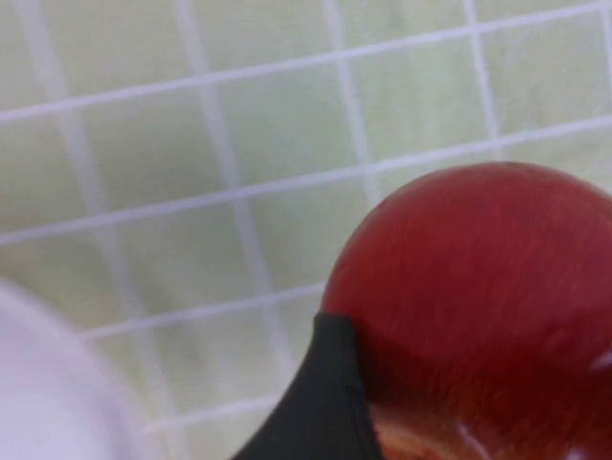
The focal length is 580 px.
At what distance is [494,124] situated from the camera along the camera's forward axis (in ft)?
0.708

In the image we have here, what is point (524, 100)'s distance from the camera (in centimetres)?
21.6

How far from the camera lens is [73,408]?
8.40 inches

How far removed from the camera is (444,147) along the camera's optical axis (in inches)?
8.48

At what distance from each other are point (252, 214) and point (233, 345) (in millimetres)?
50

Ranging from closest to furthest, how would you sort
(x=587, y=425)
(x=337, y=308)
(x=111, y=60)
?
(x=587, y=425)
(x=337, y=308)
(x=111, y=60)

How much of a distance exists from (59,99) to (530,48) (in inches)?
6.63

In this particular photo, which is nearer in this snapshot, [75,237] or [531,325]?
[531,325]

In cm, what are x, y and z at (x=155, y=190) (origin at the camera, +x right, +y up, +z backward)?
(-5.4, 1.4, -20.9)

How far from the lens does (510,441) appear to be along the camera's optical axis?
9.0cm

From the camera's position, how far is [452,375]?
92 mm

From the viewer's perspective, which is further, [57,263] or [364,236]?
[57,263]

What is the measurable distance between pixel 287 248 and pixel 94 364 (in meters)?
0.078

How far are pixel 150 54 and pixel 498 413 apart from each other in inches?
6.54

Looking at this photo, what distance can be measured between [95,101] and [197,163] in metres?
0.040

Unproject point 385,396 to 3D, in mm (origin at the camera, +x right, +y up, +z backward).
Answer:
(13, -28, -99)

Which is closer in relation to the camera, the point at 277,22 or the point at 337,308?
the point at 337,308

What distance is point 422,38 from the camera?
210 mm

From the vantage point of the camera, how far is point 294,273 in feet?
0.713

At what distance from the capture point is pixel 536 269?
3.67 inches

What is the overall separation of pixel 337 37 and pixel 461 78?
0.156 ft

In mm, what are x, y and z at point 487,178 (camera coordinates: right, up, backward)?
(34, 10, -109)

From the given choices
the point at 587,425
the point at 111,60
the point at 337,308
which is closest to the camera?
the point at 587,425
